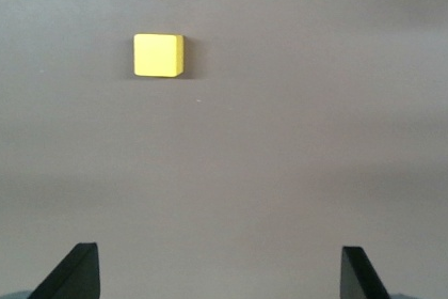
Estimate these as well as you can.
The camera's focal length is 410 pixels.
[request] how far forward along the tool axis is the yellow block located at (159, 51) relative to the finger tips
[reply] 33.8cm ahead.
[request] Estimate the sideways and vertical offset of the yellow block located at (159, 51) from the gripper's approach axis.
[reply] The gripper should go 9.5cm to the left and 8.6cm up.
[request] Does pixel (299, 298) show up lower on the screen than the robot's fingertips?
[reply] Yes.
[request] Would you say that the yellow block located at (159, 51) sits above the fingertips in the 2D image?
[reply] Yes.
